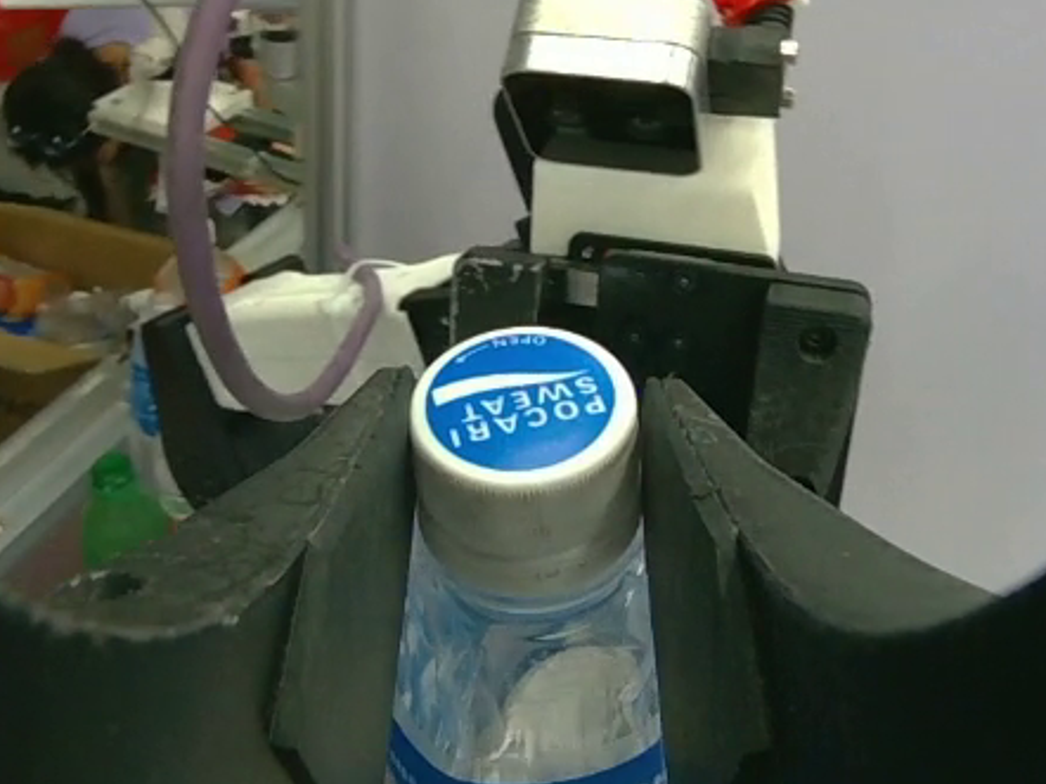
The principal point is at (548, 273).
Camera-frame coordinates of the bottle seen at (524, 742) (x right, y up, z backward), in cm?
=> (-0.3, -6.3, -13.7)
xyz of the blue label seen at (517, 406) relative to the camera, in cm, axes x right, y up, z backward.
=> (-0.4, -1.7, -12.8)
